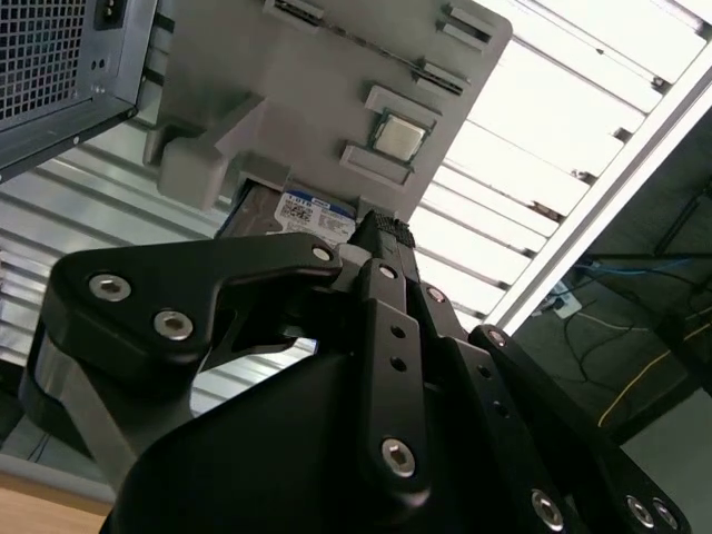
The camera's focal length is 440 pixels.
Question: Depth of the spot at pixel 207,432 from the viewer?
A. 12.7 centimetres
B. 6.4 centimetres
Answer: B

Question: What depth does the camera see the spot at pixel 131,96 at?
A. 32.9 centimetres
B. 72.3 centimetres
Answer: A

Question: please estimate depth for the spot at pixel 641,206
A. 77.3 centimetres
B. 123.0 centimetres
C. 48.5 centimetres
D. 30.5 centimetres
Answer: B

Question: Depth check: which is nearer the camera, the spot at pixel 523,250 or the spot at pixel 144,276?
A. the spot at pixel 523,250
B. the spot at pixel 144,276
Answer: B

